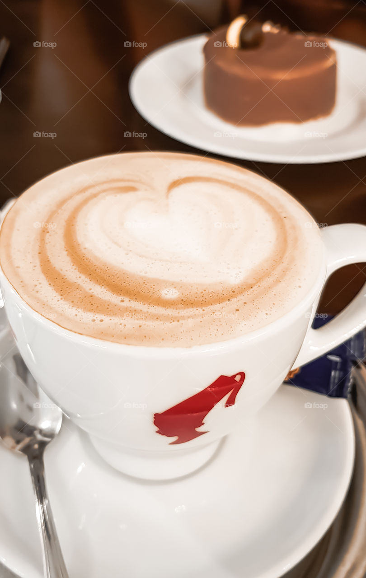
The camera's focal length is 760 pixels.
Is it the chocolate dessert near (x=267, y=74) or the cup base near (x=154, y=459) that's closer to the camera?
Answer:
The cup base
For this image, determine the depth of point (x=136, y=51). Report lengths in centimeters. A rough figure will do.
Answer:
50 centimeters
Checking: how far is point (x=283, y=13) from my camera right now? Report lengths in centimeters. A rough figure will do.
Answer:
59 centimeters
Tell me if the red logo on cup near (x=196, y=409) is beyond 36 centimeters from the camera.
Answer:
No
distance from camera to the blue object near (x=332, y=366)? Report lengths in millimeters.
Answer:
300 millimeters
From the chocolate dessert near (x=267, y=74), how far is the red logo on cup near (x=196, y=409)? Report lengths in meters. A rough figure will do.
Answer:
0.25 meters
